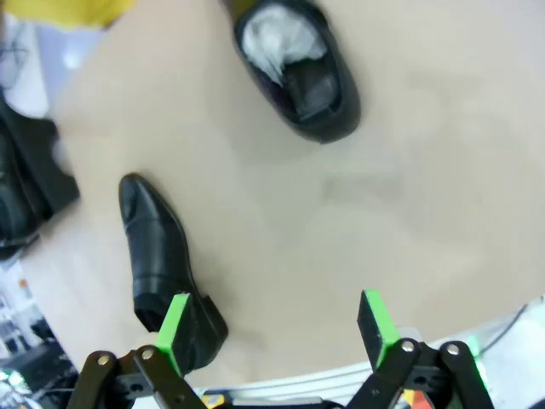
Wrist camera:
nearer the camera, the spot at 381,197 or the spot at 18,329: spot at 381,197
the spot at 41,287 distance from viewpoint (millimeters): 619
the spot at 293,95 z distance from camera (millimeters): 265
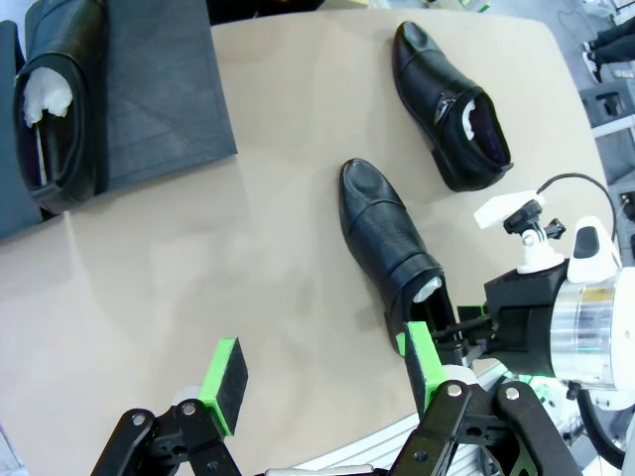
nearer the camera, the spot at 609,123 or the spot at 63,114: spot at 63,114
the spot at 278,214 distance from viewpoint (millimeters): 435
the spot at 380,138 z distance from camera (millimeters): 475
